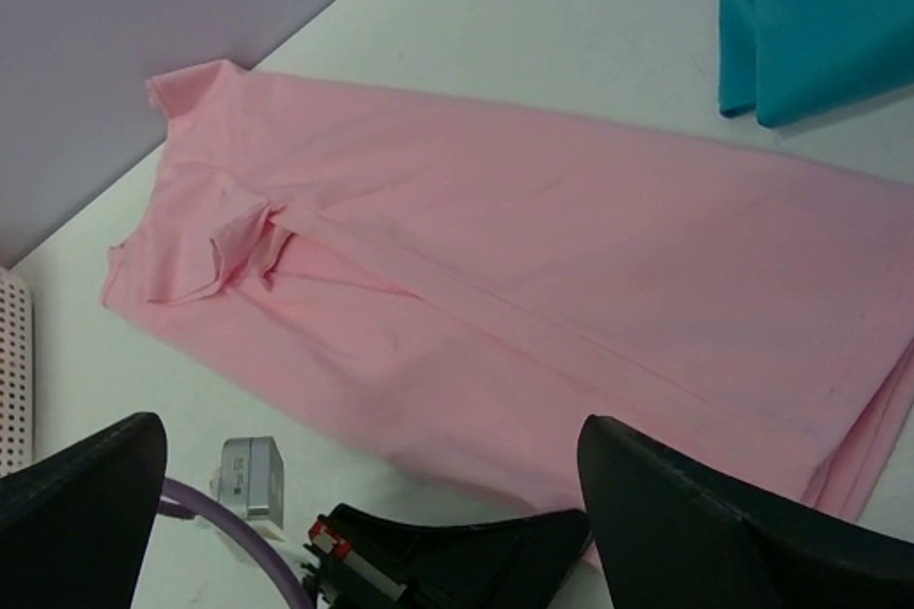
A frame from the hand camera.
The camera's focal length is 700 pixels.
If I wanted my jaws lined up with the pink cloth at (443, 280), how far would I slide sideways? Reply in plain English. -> The lateral offset of the pink cloth at (443, 280) from the gripper fingertips is 46 millimetres right.
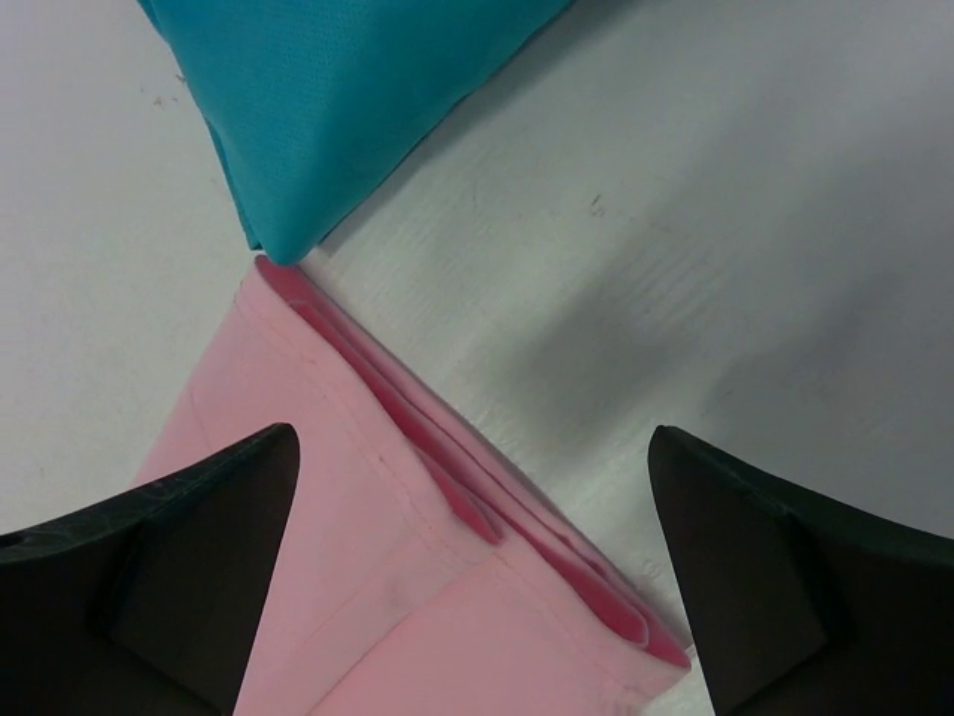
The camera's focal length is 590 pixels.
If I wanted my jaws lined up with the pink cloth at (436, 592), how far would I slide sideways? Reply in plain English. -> The lateral offset of the pink cloth at (436, 592) from the gripper fingertips is 11 millimetres left.
